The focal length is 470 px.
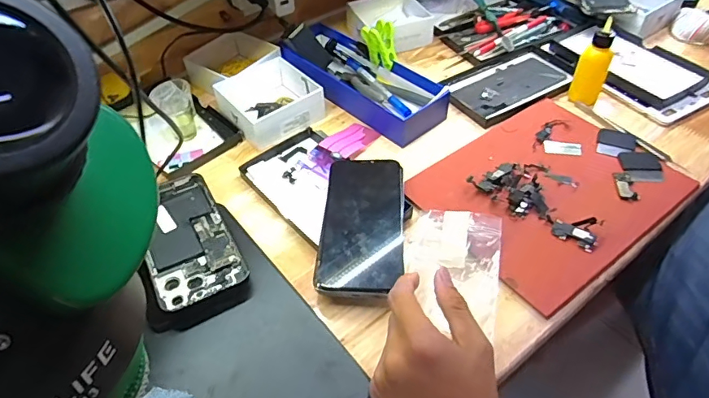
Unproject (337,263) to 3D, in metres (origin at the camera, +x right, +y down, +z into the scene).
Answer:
(-0.016, 0.058, 0.428)

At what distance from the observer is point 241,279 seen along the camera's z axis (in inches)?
16.28

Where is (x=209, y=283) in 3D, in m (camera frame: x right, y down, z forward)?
(-0.125, 0.073, 0.408)

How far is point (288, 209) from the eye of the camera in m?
0.507

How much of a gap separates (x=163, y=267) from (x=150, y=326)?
0.052 m

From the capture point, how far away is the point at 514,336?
0.403m

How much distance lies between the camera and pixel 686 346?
535 mm

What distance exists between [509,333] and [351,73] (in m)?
0.395

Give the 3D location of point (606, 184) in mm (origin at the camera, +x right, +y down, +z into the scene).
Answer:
(257, -15, 492)

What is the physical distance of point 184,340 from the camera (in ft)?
1.271

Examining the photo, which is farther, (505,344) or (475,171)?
(475,171)

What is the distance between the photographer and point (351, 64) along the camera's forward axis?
64.4cm

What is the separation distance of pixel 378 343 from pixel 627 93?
0.451m

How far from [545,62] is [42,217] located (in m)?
0.663

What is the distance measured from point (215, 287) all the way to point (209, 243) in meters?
0.047

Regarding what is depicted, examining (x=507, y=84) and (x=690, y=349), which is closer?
(x=690, y=349)

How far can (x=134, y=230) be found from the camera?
145 mm

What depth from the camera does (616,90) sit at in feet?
1.975

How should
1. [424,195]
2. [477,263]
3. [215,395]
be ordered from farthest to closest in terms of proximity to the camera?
1. [424,195]
2. [477,263]
3. [215,395]

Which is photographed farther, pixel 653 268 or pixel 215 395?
pixel 653 268

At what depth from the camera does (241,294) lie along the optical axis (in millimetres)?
408

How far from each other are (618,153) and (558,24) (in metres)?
0.278

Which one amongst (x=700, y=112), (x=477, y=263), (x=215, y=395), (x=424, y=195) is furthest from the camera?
(x=700, y=112)
